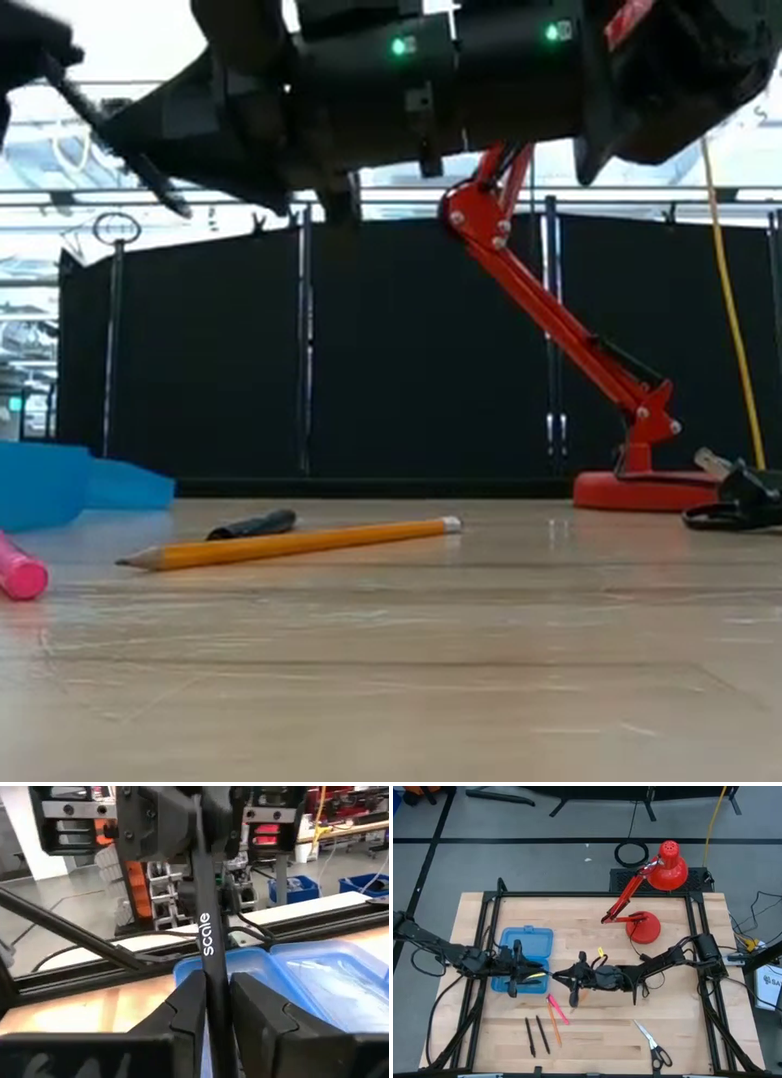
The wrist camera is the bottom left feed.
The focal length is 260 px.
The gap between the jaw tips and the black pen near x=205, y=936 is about 1.9 cm.
